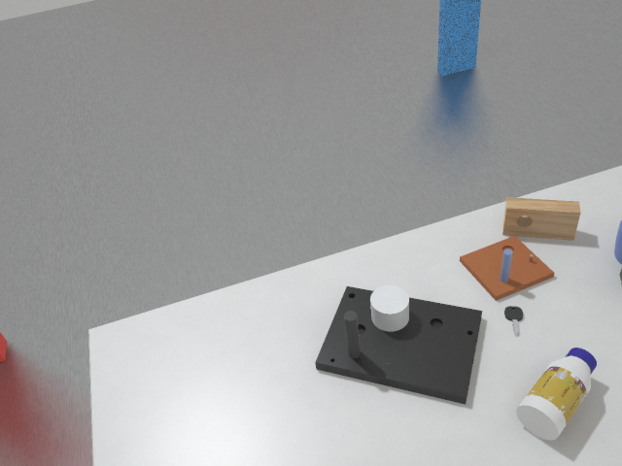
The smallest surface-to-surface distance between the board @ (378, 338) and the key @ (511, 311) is 3 cm.
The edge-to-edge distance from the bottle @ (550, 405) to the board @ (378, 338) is 5 cm.
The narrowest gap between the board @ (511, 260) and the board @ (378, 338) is 3 cm.
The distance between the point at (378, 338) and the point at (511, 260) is 22 cm.
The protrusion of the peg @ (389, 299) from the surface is 3 cm.
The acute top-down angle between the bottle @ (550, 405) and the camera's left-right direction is 46 degrees.
